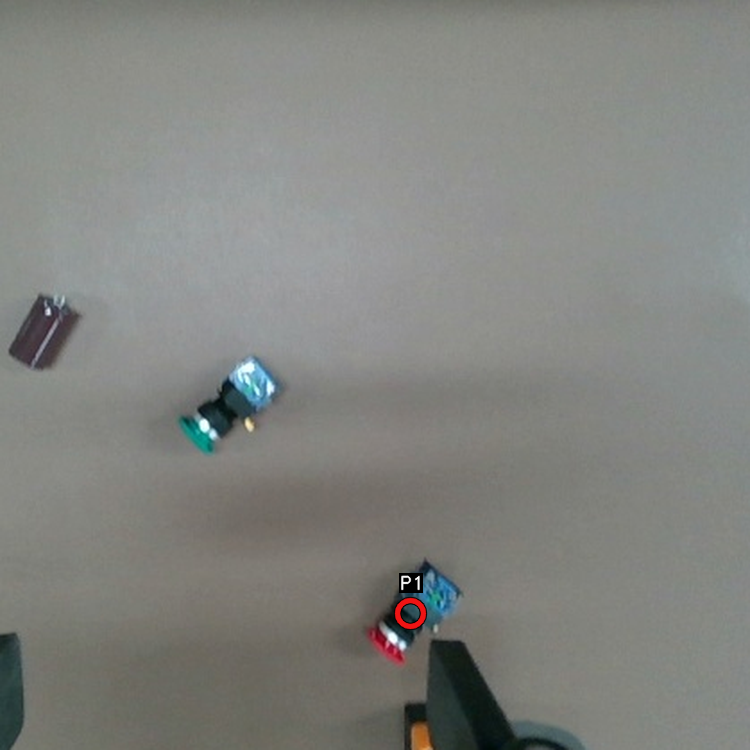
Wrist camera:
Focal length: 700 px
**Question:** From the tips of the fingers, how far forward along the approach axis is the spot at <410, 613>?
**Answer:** Estimated 36.5 centimetres.

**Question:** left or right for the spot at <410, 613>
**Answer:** For the spot at <410, 613>, it's right.

